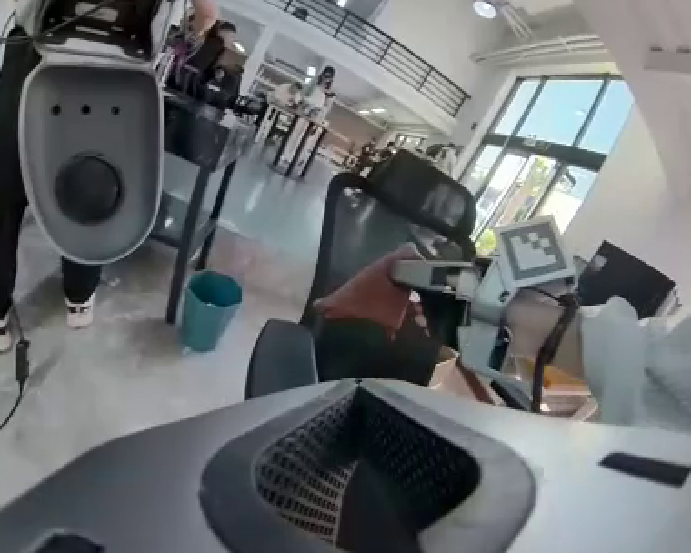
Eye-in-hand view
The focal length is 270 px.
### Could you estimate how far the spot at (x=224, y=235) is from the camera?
The depth is 146.7 centimetres.

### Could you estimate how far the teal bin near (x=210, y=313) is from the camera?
The depth is 97.8 centimetres.

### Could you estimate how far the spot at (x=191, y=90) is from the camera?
The depth is 175.8 centimetres.

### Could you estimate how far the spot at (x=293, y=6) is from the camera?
The depth is 434.3 centimetres.

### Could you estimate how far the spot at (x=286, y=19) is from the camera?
The depth is 433.7 centimetres.

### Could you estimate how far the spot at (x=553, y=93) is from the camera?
The depth is 401.5 centimetres.

